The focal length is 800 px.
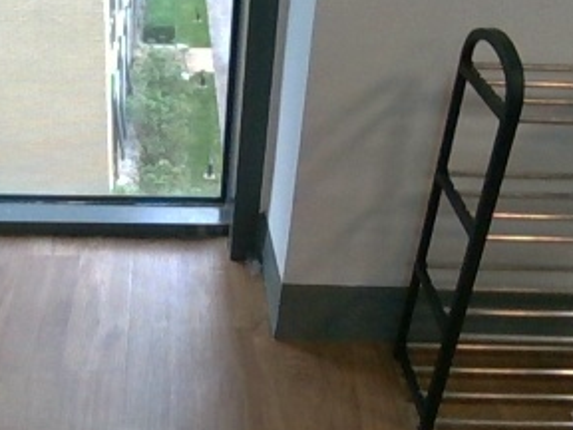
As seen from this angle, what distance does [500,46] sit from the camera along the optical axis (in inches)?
32.88

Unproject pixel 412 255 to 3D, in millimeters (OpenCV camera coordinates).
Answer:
(169, 56, 1118)

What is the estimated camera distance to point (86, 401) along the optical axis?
41.63 inches

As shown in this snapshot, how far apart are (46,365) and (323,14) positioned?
2.023 ft

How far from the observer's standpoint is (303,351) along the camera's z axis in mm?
1187

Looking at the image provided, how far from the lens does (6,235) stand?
1427 mm

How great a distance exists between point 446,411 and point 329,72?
479 mm

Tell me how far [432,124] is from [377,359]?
36.4 centimetres

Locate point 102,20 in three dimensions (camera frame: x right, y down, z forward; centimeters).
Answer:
(-32.0, -33.8, 136.6)

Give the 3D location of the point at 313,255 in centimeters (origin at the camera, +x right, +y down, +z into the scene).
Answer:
(3.4, 5.6, 110.4)

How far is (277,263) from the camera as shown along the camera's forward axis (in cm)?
119.7

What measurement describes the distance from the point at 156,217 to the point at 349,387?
1.753 ft

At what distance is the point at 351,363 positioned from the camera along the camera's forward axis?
46.11 inches

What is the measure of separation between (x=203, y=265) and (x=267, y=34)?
42.1 centimetres

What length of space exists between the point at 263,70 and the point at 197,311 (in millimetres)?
388

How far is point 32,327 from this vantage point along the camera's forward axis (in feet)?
3.905

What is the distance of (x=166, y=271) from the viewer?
1.354 metres

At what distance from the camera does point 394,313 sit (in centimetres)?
117.4
